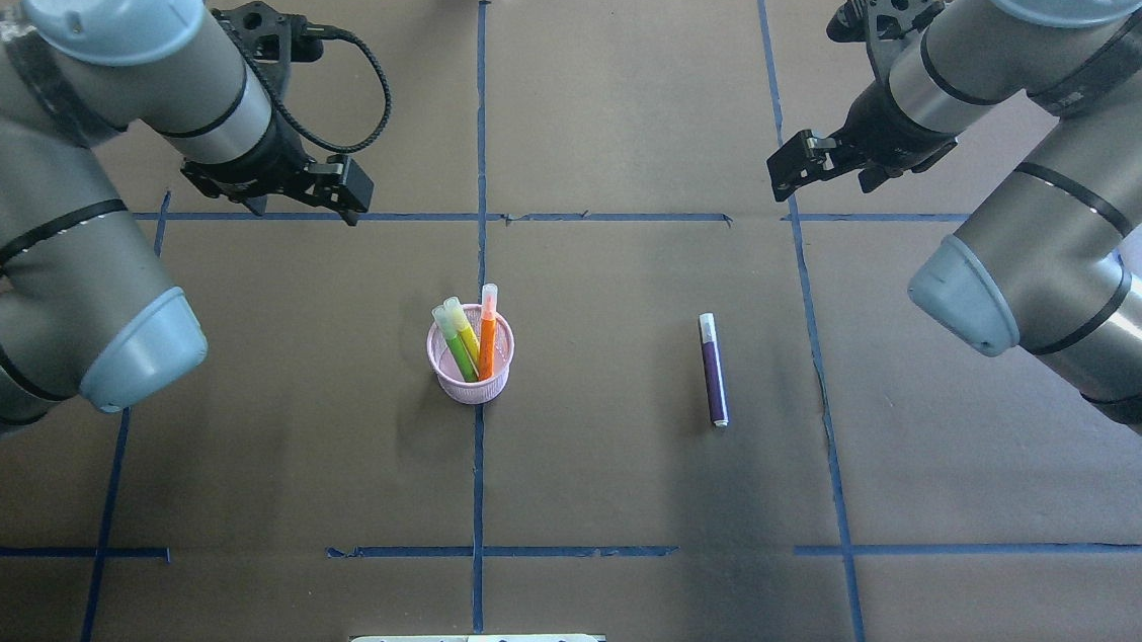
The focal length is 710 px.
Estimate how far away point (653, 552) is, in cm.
75.9
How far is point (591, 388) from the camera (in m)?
0.82
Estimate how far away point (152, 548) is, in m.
0.76
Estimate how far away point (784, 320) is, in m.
0.85
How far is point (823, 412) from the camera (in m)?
0.81
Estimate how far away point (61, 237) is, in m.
0.39
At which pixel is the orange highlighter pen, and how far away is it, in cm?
(487, 313), 73.8 cm
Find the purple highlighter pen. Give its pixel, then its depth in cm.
(709, 331), 83.7 cm
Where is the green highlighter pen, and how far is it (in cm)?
(441, 317), 73.7 cm
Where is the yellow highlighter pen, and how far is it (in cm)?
(461, 319), 74.7 cm
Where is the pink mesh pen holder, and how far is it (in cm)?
(503, 333), 75.7 cm
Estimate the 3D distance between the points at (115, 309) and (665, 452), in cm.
58.7
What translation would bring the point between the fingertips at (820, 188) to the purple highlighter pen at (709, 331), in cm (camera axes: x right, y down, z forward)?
-7.3, 14.8, 12.9
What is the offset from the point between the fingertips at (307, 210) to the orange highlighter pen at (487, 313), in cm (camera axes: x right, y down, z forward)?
16.9, 9.9, 6.9
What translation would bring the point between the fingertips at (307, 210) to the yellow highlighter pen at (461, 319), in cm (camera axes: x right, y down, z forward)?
14.1, 10.5, 7.8
